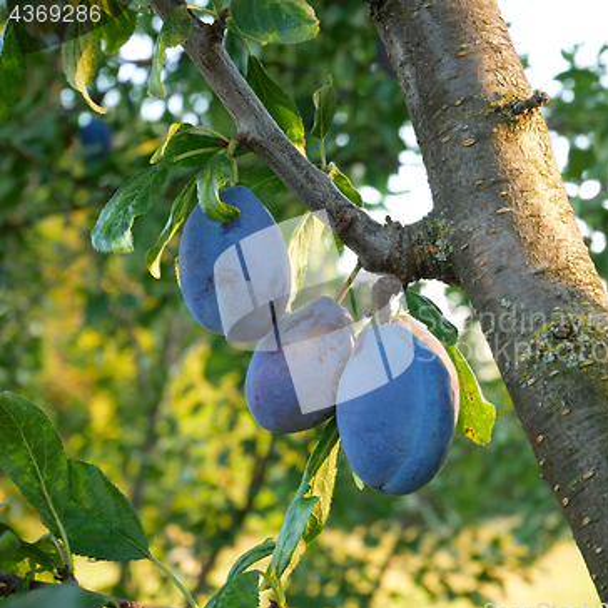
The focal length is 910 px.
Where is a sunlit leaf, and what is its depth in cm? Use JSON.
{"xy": [102, 518], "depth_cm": 27.9}
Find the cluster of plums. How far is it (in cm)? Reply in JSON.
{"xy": [321, 353], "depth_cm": 28.6}
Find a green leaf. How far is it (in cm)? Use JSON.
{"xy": [308, 503], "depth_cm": 26.4}
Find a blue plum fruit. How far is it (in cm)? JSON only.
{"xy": [395, 410], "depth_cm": 27.4}
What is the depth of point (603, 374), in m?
0.24
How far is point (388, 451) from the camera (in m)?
0.28
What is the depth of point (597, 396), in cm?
24.0
